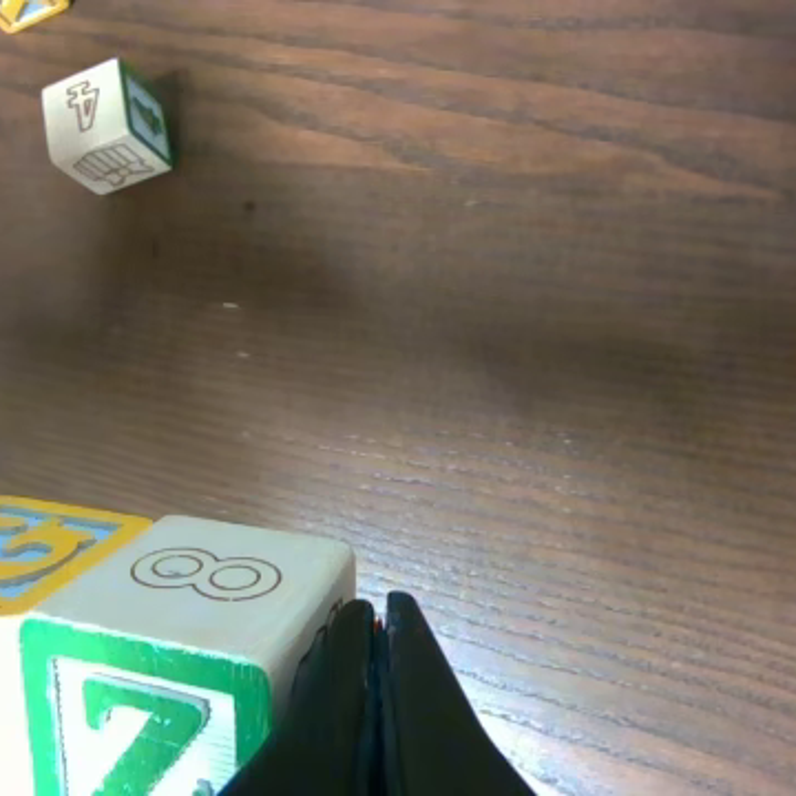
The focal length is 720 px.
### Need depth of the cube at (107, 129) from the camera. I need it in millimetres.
about 229 mm

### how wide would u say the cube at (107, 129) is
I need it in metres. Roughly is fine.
about 0.04 m

